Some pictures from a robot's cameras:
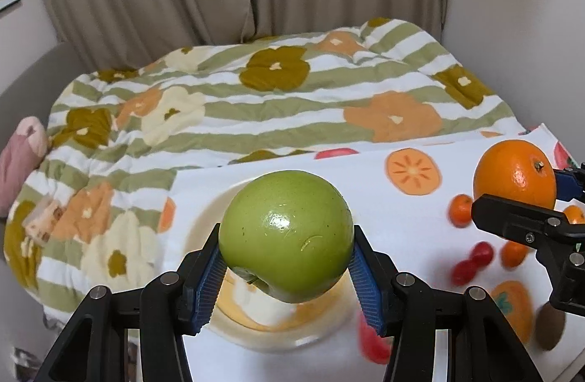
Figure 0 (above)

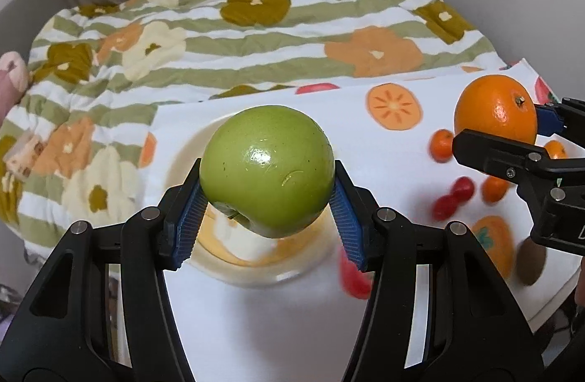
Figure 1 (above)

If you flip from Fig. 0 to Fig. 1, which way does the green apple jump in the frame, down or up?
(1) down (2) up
2
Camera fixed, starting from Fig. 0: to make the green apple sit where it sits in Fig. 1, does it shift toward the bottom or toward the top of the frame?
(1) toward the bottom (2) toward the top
2
